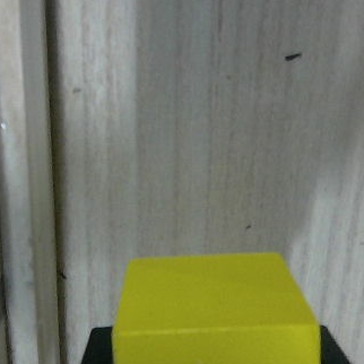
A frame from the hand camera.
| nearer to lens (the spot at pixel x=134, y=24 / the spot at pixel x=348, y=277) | spot at pixel x=134, y=24 |
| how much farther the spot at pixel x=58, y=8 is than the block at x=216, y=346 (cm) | 3.7 |
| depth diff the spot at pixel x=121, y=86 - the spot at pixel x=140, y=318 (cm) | 4.1 |
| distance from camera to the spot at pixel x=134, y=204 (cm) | 18.8 |
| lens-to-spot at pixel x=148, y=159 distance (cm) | 18.3 |
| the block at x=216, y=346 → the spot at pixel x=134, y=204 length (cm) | 7.3 |
